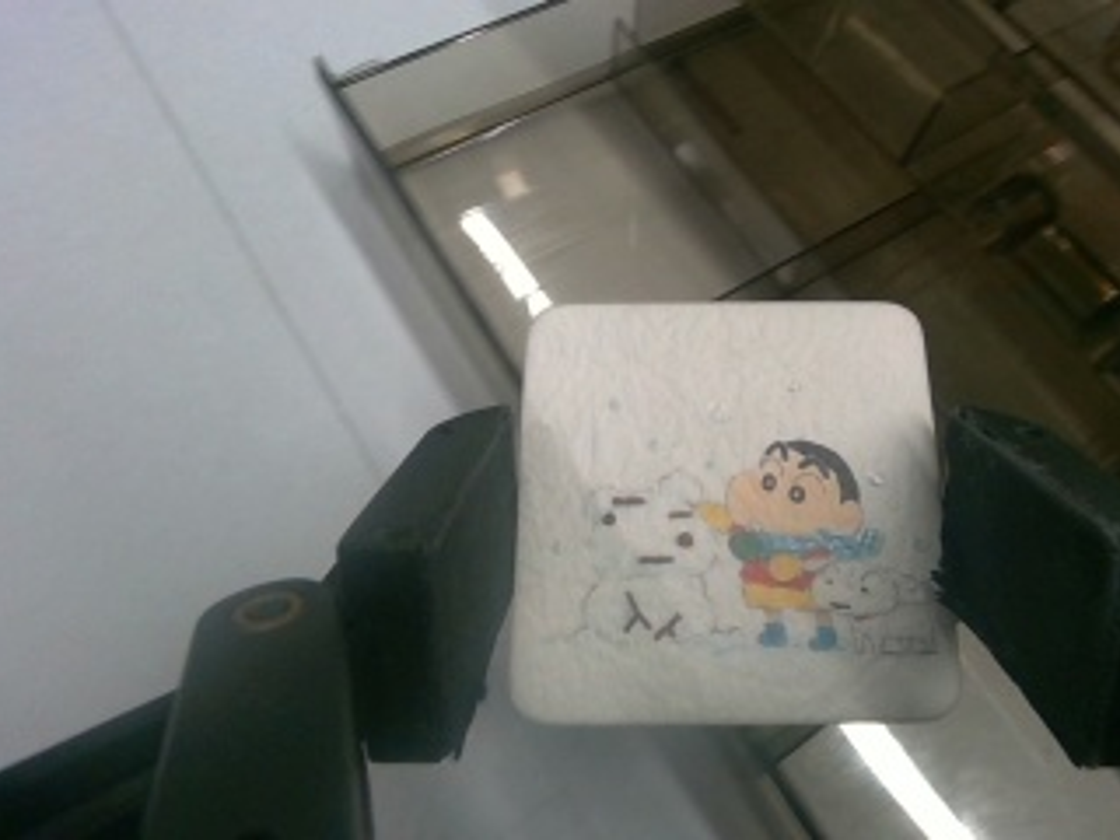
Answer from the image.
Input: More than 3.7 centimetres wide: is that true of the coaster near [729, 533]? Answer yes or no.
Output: Yes.
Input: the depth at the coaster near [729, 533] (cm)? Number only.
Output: 8.6
